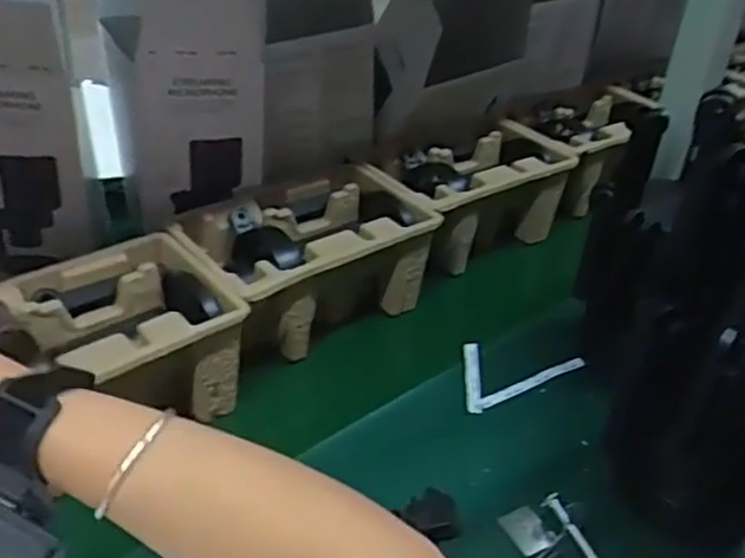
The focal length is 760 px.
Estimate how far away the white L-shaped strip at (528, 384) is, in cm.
68.4
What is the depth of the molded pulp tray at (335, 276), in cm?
72.7
